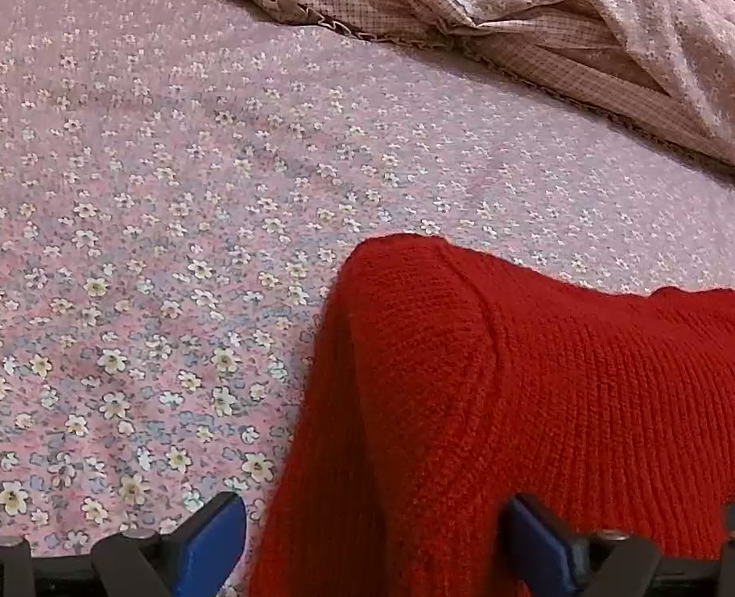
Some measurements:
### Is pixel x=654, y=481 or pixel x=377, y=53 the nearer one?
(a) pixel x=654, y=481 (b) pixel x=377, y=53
(a)

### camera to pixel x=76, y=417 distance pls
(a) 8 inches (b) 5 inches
(a)

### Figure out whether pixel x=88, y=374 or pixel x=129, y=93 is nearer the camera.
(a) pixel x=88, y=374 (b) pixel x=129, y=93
(a)

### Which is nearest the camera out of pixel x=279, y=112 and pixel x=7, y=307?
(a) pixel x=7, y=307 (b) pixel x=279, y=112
(a)

